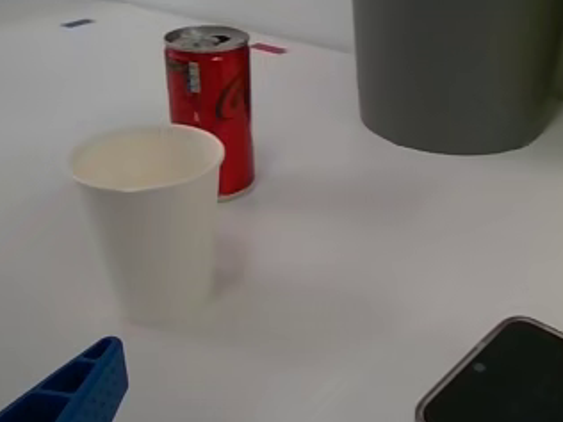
Input: How broad is the cup near <154, 211>? Round it. Write numbers in words.
Output: six centimetres
Input: Find the distance between the can near <207, 77> and the cup near <154, 211>. Round it. Write numbers in words.
Output: thirteen centimetres
Input: How long is the cup near <154, 211> please? Round it. Write numbers in words.
Output: nine centimetres
Input: From the camera, how far is the cup near <154, 211>? Round it. Write numbers in words.
Output: thirty-one centimetres
Input: What's the camera's distance to the can? Round it. Write numbers in words.
Output: forty-one centimetres
